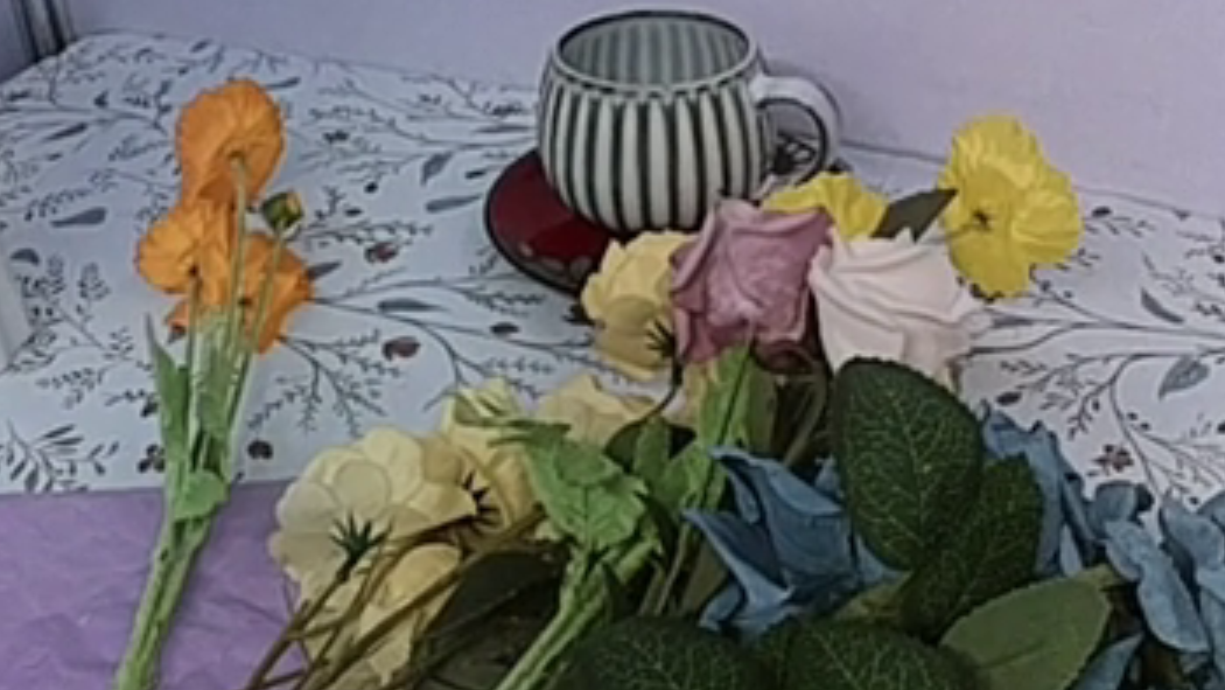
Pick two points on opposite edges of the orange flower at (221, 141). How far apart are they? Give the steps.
Physical span ≈ 4.9 cm
Edges: (176, 141), (281, 141)
Span in pixels = 281 - 176 = 105 px
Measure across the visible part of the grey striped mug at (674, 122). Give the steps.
Physical span ≈ 12.1 cm
Edges: (540, 122), (838, 122)
Span in pixels = 838 - 540 = 298 px
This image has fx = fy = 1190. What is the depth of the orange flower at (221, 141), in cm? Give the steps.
Distance = focal length × physical span / span in pixels = 1190 × 4.9 / 105 = 55.5 cm
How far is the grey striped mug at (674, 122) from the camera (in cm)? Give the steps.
Distance = focal length × physical span / span in pixels = 1190 × 12.1 / 298 = 48.3 cm
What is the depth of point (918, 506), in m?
0.230
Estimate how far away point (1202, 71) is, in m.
0.468
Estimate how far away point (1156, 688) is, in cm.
21.4
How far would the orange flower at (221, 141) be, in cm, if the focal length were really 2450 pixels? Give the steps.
Distance = focal length × physical span / span in pixels = 2450 × 4.9 / 105 = 114.3 cm
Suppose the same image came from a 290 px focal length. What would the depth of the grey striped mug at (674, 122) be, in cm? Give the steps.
Distance = focal length × physical span / span in pixels = 290 × 12.1 / 298 = 11.8 cm
